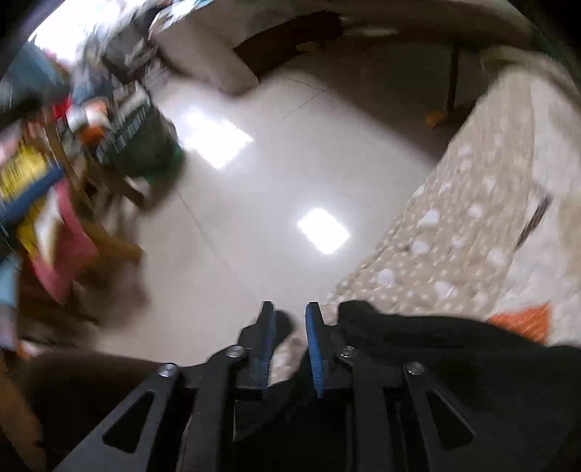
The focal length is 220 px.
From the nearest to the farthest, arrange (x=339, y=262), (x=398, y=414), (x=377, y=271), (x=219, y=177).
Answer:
1. (x=398, y=414)
2. (x=377, y=271)
3. (x=339, y=262)
4. (x=219, y=177)

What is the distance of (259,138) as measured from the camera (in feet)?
2.022

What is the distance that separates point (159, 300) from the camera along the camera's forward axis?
56.0cm

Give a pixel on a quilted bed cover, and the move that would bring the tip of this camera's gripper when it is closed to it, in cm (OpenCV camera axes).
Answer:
[472,225], offset (11.9, -5.3, -2.1)

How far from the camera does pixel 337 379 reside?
64 mm

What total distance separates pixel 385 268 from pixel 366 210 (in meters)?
0.350

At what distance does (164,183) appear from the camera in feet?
2.293

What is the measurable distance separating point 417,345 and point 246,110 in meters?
0.837

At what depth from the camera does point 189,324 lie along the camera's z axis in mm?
510

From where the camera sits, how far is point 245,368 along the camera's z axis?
0.069 meters

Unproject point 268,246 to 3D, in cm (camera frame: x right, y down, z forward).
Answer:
(-4.4, -1.0, 50.7)

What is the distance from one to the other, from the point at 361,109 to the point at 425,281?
61.6cm

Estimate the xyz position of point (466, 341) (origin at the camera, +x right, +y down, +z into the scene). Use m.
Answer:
(0.084, 0.043, 0.073)

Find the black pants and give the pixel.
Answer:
(435, 348)

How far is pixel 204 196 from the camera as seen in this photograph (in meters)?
0.613

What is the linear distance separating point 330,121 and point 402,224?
1.754 feet

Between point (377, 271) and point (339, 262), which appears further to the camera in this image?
point (339, 262)

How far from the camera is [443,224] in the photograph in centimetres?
12.5

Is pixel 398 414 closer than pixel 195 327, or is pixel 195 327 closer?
pixel 398 414
